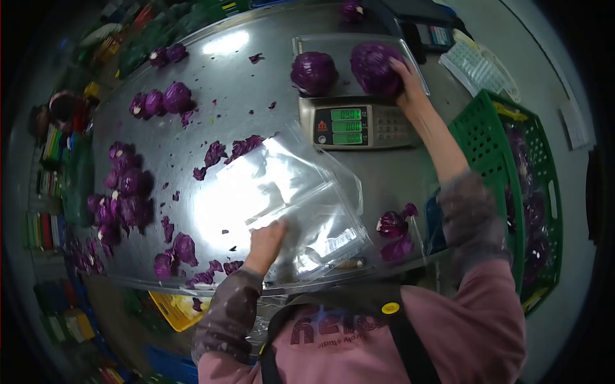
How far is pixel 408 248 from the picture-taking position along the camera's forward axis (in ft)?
1.447

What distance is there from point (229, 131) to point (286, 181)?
0.789ft

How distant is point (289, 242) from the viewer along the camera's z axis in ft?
1.589

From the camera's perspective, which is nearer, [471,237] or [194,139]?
[471,237]

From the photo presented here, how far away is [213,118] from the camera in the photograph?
0.548m

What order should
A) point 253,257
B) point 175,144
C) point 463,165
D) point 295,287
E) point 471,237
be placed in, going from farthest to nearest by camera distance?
point 175,144 → point 295,287 → point 253,257 → point 463,165 → point 471,237

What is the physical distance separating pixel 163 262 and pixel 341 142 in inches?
25.08

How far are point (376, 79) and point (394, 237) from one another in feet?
1.211

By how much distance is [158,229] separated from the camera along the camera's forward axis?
539 millimetres

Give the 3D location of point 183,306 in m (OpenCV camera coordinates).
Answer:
(-0.915, 0.859, 1.147)

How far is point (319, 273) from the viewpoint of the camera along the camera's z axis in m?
0.461

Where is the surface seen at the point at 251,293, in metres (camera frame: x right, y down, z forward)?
(-0.090, 0.177, 0.320)

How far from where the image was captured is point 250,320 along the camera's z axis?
309 mm

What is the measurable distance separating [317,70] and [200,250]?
0.554 metres

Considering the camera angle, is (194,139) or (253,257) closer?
(253,257)

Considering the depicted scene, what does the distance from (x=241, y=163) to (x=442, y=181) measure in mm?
475

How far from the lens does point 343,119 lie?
1.448 ft

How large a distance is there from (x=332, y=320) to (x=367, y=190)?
338mm

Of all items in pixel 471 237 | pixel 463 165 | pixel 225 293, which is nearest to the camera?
pixel 471 237

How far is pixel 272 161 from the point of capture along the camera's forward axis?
50.2 centimetres

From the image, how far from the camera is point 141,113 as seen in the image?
53.4 cm

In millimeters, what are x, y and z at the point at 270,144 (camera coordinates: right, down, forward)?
(-81, -136, 501)
